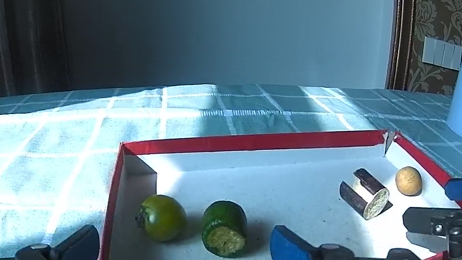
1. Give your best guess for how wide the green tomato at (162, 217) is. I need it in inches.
1.4 inches.
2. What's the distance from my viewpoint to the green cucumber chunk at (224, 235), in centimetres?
21.4 centimetres.
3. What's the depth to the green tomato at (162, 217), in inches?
8.8 inches.
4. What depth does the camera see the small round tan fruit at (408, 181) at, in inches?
10.6 inches.
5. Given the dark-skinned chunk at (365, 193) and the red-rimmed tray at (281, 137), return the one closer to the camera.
The dark-skinned chunk.
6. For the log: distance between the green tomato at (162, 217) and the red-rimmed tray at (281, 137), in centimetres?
16.8 centimetres.
